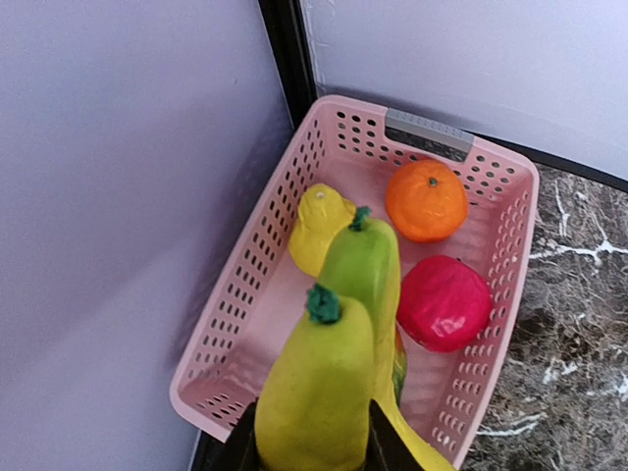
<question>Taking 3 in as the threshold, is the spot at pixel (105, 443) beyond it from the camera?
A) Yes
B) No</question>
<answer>A) Yes</answer>
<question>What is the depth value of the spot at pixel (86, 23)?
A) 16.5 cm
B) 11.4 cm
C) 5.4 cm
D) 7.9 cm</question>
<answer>B) 11.4 cm</answer>
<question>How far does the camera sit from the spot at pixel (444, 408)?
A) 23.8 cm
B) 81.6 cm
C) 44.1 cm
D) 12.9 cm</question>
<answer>A) 23.8 cm</answer>
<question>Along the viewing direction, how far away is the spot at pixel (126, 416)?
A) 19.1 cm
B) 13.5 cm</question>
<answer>A) 19.1 cm</answer>
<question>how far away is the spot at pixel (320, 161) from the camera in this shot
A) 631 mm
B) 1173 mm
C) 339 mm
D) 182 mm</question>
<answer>C) 339 mm</answer>
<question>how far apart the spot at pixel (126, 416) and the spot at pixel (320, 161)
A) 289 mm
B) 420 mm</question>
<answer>A) 289 mm</answer>
